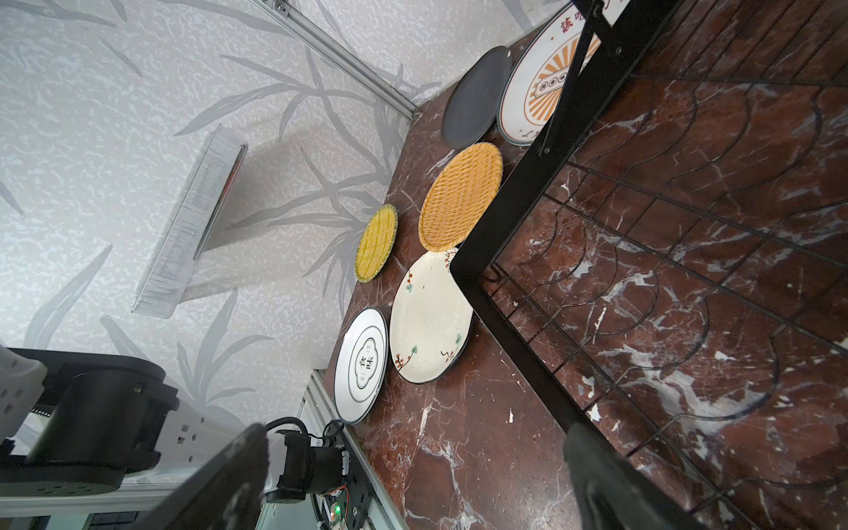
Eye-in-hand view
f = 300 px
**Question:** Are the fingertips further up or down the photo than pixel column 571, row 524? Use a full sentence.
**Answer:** The fingertips are further up in the photo.

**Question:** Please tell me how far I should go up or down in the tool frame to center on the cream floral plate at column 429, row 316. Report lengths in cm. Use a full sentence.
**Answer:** The up/down move of the end effector in its own frame that lines it up with the cream floral plate at column 429, row 316 is 18.5 centimeters down.

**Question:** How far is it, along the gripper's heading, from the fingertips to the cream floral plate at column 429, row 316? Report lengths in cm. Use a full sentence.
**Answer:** Counting only the direction the gripper points, the cream floral plate at column 429, row 316 is ahead of the jaw tips by 31.9 centimeters.

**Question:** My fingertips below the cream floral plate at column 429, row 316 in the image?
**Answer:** Yes.

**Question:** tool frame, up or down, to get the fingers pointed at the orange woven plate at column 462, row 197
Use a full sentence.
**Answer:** In the gripper's frame, the vertical direction toward the orange woven plate at column 462, row 197 is down.

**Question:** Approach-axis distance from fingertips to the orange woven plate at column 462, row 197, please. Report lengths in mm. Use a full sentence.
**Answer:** Measured along the approach axis, the fingertips are short of the orange woven plate at column 462, row 197 by 422 millimeters.

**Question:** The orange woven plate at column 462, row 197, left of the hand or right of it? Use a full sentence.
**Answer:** Horizontally, the orange woven plate at column 462, row 197 is offset from the gripper to the right.

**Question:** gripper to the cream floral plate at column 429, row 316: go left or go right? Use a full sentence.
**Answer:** The lateral correction needed for the cream floral plate at column 429, row 316 is to the right.

